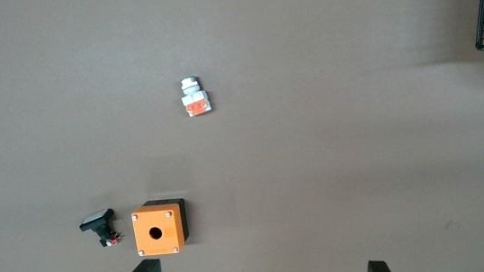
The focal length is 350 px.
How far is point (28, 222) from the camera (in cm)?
64.0
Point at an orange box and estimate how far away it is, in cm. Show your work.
Location: (160, 221)
Edges: (134, 231), (186, 223)
Apparent size = √((186 - 134)² + (231 - 223)²) = 53 px
True size ≈ 8.5 cm
Distance = focal length · true size / apparent size = 350 · 8.5 / 53 = 56.1 cm
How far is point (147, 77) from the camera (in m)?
0.597
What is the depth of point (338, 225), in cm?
64.8
